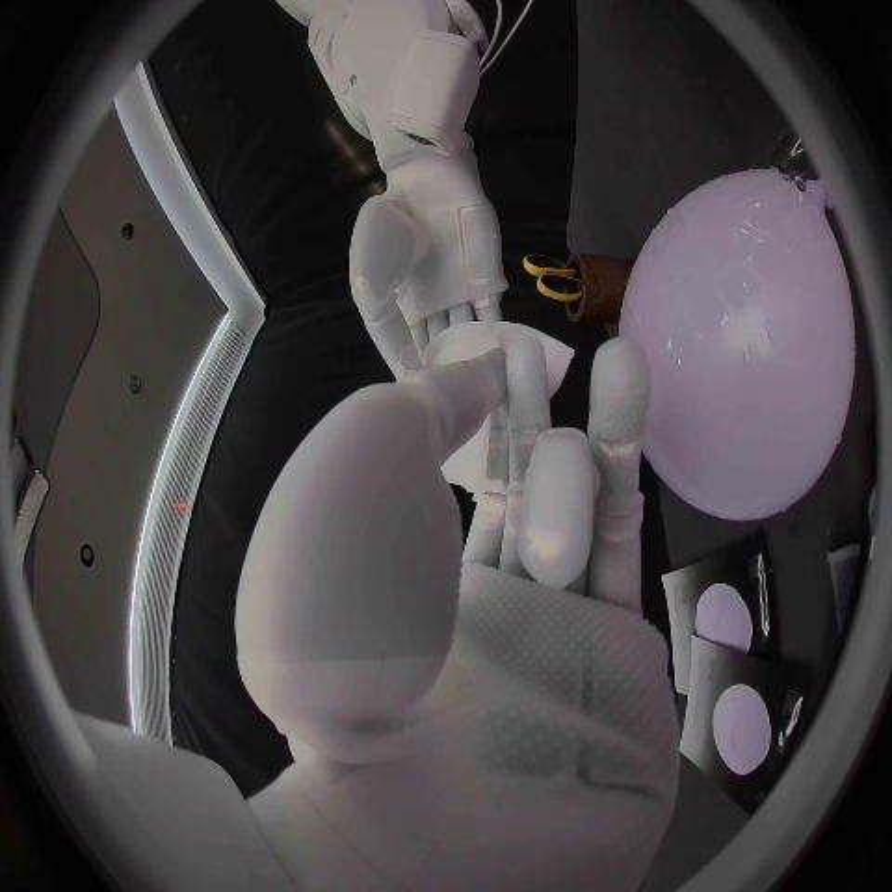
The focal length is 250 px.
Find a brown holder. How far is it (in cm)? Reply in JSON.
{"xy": [604, 279], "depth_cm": 26.1}
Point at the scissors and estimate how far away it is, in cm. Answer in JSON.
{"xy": [556, 279], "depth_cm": 28.5}
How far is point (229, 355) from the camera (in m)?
0.933
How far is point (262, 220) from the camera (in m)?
0.803
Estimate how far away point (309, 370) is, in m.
0.890
